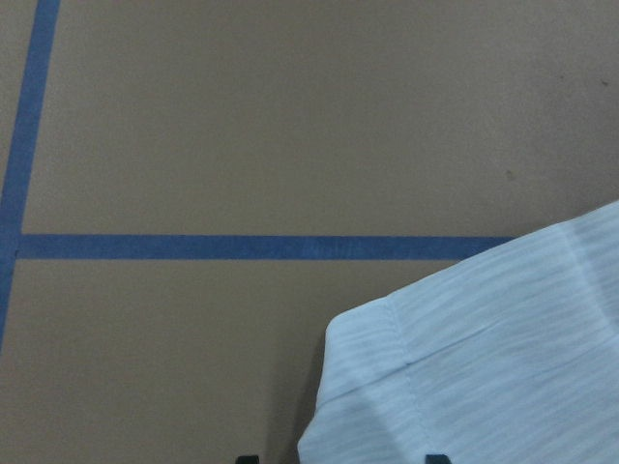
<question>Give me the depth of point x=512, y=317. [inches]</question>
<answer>6.9 inches.</answer>
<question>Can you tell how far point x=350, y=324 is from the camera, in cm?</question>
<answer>17.0 centimetres.</answer>
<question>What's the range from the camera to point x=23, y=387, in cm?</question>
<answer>16.3 centimetres.</answer>
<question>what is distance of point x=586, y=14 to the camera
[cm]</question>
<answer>22.2 centimetres.</answer>
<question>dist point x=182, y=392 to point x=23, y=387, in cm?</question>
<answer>5.7 centimetres.</answer>
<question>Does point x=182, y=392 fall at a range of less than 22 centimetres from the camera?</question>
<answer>Yes.</answer>
